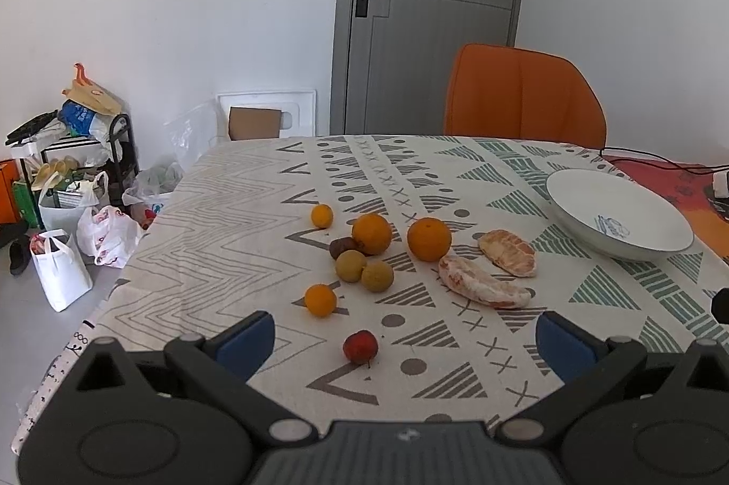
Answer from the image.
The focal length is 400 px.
### How wide does the tiny orange located at (320, 301) measure in mm? A rough figure will do. Return JSON.
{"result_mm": 26}

### How far does the tiny orange located at (320, 301) lie from the point of view of this shot in mm? A rough figure will do. Return JSON.
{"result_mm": 292}

### How far does the small red fruit lie from the point of view of this shot in mm? A rough figure will do. Return JSON.
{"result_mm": 254}

